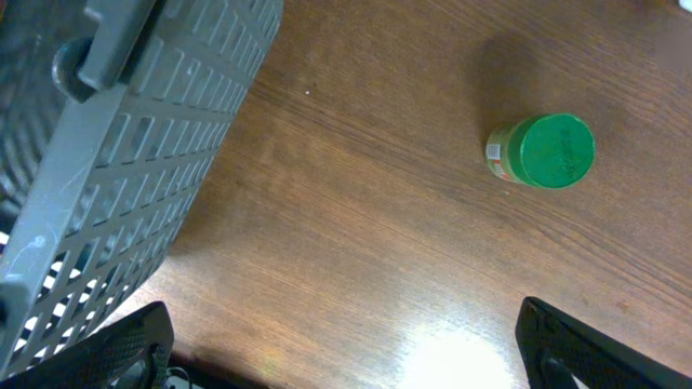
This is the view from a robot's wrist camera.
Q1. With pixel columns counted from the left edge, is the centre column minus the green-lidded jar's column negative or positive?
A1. negative

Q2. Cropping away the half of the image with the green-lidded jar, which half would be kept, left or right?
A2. left

